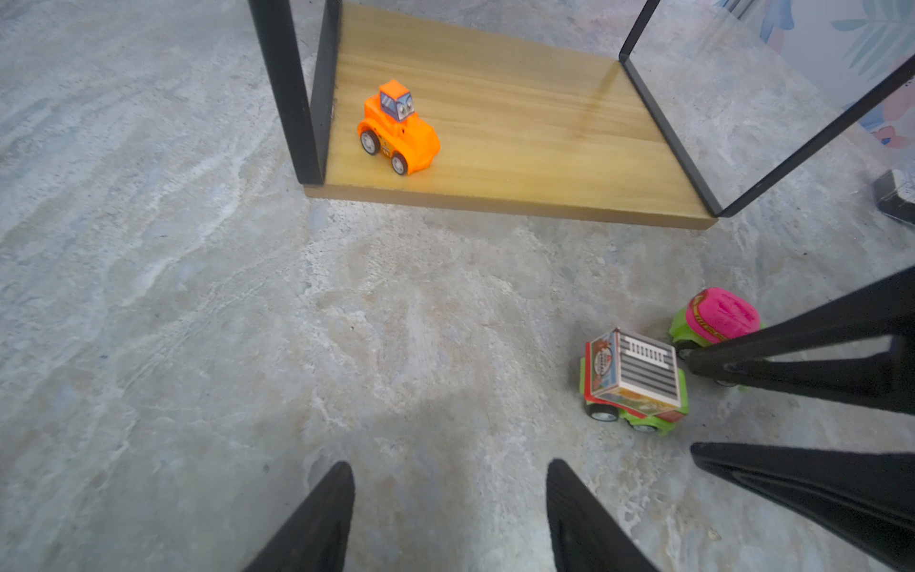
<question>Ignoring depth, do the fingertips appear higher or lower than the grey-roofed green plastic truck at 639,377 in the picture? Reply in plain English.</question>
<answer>In the picture, the fingertips appear lower than the grey-roofed green plastic truck at 639,377.</answer>
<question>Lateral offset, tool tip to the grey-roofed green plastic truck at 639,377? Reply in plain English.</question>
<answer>Maybe 8 cm to the right.</answer>
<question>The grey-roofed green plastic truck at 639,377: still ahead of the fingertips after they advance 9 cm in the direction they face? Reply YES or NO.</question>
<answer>NO</answer>
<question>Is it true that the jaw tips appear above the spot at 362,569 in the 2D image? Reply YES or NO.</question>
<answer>YES.</answer>
